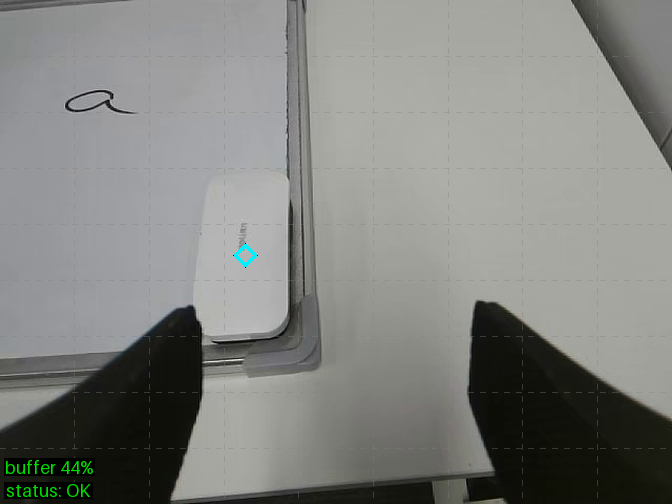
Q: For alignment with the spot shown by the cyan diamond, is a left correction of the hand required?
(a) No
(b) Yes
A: b
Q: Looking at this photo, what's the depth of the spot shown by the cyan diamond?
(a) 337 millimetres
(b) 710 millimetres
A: a
